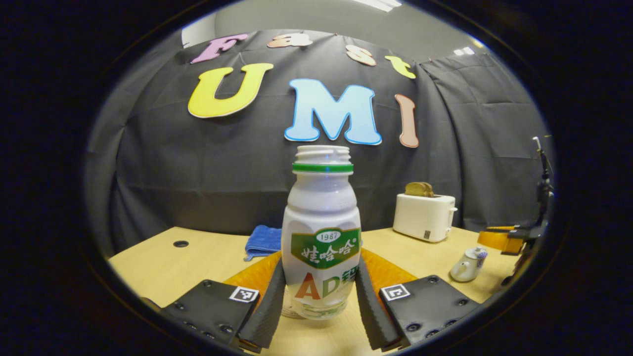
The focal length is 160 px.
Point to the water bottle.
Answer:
(321, 232)

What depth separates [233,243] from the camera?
377 millimetres

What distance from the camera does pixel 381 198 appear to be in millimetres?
501

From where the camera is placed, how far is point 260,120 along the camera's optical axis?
0.43 metres

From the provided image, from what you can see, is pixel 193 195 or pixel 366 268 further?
pixel 193 195

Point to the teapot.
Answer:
(468, 264)

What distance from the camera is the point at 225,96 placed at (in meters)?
0.39

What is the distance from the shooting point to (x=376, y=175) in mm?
498

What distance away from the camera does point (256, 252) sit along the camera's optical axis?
12.88 inches

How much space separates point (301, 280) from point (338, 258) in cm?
3.1

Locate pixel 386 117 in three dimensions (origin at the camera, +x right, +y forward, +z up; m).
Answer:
(0.262, 0.507, 0.264)

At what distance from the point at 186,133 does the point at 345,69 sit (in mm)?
640

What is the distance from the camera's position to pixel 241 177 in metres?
0.42

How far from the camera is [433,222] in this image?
0.32 meters

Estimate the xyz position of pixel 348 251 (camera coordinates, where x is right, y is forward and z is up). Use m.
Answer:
(0.019, 0.081, -0.047)

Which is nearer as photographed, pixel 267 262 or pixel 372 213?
pixel 267 262

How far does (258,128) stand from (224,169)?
171 mm

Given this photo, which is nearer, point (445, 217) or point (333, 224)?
point (333, 224)

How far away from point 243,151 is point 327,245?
0.43 m
